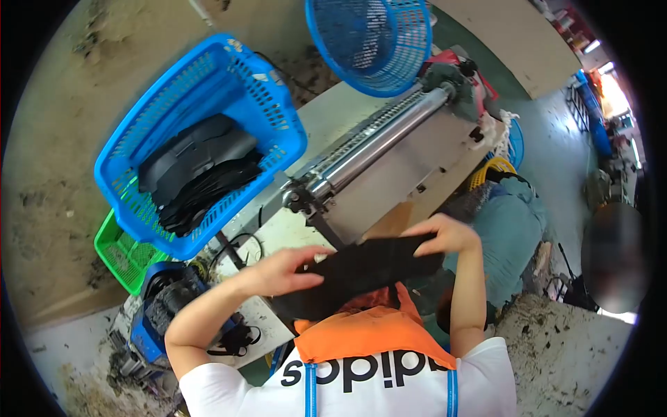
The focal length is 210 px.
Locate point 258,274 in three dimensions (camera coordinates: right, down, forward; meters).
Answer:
(-0.089, 0.079, 0.268)

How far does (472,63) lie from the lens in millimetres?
310

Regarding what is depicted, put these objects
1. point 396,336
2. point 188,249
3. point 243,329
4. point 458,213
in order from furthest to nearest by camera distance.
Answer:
point 458,213 → point 243,329 → point 188,249 → point 396,336

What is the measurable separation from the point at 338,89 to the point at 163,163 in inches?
24.47

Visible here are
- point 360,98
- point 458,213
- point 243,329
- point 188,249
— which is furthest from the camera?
point 458,213

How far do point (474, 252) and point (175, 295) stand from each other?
692 mm

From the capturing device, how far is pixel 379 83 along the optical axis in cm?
61.2

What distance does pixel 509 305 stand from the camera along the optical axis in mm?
1178

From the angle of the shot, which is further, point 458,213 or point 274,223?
point 458,213

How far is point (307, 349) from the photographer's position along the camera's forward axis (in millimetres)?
232

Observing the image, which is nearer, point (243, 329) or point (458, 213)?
point (243, 329)

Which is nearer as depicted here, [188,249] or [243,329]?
[188,249]

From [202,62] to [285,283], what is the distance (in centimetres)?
55.1

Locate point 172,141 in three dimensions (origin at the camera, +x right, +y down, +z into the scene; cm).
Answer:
(-45.4, -21.9, 48.8)

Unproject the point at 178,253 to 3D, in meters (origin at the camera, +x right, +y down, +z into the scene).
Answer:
(-0.415, 0.107, 0.493)

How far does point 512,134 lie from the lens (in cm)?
109.3

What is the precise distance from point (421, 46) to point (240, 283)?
92.7 cm

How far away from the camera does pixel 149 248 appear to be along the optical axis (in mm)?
659

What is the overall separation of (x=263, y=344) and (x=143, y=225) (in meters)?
0.53

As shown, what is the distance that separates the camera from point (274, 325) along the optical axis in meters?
0.61

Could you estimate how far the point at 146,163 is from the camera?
466 mm

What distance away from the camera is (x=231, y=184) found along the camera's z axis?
555 mm

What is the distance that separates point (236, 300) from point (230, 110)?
0.53 m
